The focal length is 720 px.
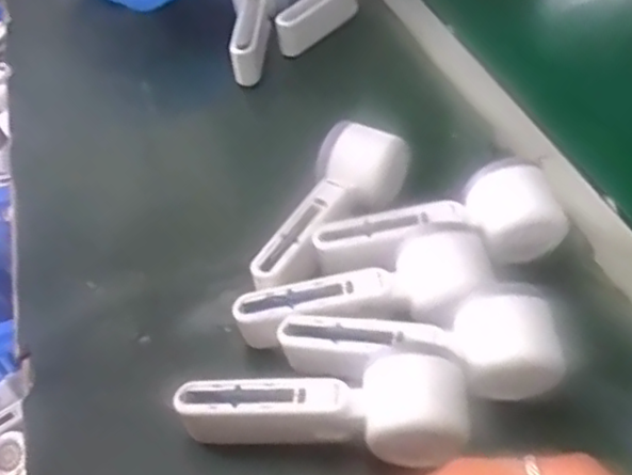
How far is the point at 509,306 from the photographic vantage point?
41.4 centimetres

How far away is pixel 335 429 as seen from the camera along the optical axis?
0.41 metres

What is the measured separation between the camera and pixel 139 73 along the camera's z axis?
2.298 ft

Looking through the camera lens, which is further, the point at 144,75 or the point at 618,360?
the point at 144,75

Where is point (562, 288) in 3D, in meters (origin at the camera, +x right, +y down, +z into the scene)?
(0.156, 0.032, 0.457)

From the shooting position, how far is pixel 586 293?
1.524 ft

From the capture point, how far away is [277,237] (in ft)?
1.59

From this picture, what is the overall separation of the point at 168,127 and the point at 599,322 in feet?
1.43

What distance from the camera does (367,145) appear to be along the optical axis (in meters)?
0.52

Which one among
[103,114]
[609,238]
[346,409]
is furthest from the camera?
[103,114]

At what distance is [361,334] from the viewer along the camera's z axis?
435 millimetres

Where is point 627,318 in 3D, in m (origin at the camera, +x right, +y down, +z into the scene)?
(0.198, 0.052, 0.459)

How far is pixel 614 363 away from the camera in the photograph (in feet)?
1.36

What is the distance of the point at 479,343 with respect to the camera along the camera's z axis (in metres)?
0.42

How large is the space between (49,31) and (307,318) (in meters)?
0.49

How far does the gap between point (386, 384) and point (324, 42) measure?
41.1 centimetres

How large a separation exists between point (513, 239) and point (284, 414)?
0.19 meters

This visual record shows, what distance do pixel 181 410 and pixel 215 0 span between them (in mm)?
447

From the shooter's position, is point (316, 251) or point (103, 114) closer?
point (316, 251)

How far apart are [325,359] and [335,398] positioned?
37 mm

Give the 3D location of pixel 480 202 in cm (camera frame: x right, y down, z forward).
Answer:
(11.1, -2.4, 48.4)

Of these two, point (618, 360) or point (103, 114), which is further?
point (103, 114)

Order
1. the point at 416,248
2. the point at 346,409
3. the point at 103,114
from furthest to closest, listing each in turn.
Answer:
the point at 103,114 → the point at 416,248 → the point at 346,409
